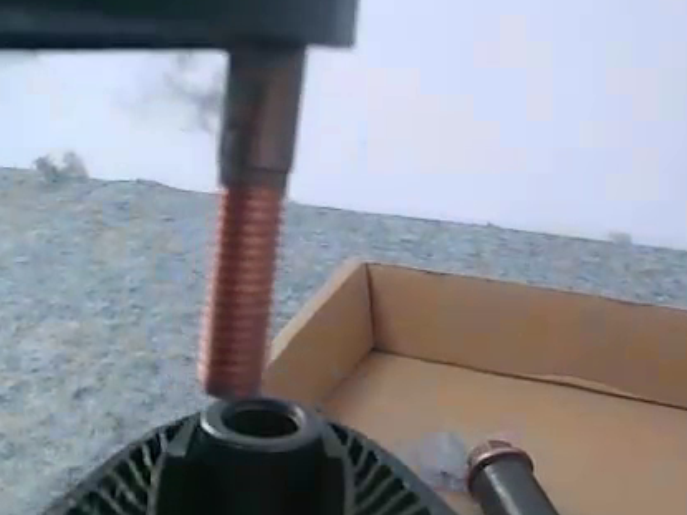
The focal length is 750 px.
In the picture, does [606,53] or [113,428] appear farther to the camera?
[606,53]

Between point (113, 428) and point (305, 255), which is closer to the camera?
point (113, 428)

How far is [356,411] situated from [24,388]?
4.98 inches

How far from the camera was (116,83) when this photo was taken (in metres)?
0.45

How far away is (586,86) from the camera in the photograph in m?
0.38

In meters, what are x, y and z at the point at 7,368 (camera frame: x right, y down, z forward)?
(-0.133, 0.044, 0.287)

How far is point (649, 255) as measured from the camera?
377 millimetres

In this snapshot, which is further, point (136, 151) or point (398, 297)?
point (136, 151)

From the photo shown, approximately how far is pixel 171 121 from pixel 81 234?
0.10m

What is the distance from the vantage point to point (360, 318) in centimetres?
28.7

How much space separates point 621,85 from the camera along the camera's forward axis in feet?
1.22

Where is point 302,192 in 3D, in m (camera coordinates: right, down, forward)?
(-0.025, -0.038, 0.444)

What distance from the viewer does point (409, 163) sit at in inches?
16.51

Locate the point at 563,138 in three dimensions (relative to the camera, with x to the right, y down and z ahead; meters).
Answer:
(0.110, -0.060, 0.391)

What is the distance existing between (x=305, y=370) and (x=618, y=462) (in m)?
0.10

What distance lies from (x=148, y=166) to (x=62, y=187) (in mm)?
54

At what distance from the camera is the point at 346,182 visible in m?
0.43

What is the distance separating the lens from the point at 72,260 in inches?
14.55

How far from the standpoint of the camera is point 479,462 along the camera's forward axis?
215 mm

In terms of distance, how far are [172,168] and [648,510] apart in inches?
13.11

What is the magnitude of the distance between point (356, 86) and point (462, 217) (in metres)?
0.09
